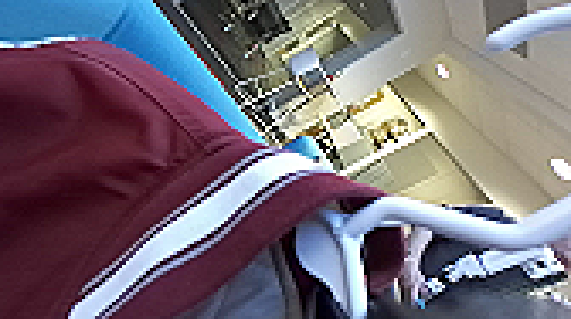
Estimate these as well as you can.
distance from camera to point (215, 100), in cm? 80.3
